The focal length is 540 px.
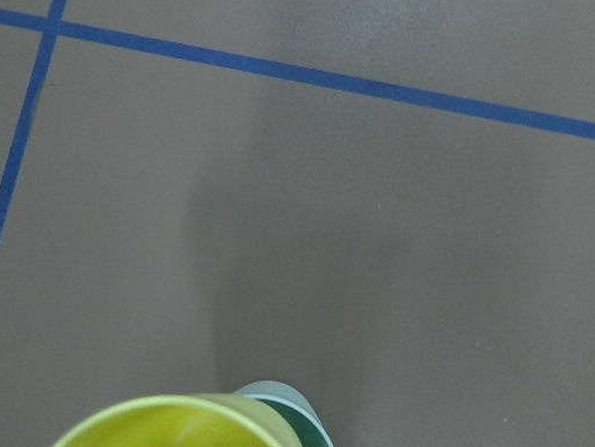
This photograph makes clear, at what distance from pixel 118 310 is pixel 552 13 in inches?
12.89

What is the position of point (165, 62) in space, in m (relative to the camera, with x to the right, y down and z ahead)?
(-0.085, -0.104, 0.343)

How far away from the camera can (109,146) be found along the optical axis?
340 millimetres

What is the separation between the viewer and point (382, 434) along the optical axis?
0.325 meters

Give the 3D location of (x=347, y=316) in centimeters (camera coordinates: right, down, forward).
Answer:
(3.0, 5.6, 33.0)

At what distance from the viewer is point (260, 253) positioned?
1.094 ft

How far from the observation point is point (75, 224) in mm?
336

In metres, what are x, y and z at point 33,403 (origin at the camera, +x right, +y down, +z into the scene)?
(-0.164, 0.111, 0.327)

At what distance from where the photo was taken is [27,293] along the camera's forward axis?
33.3 cm

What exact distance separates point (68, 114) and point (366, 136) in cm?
19.2

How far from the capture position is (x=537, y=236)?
1.090 ft

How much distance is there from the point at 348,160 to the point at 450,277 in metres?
0.094

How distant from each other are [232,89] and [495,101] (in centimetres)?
16.4

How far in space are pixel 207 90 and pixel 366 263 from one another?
0.487ft

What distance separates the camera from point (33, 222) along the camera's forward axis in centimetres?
33.6

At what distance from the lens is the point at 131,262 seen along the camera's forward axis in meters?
0.334

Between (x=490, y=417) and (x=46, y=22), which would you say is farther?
(x=46, y=22)

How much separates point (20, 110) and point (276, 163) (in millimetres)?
171

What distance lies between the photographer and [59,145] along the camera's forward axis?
13.38 inches
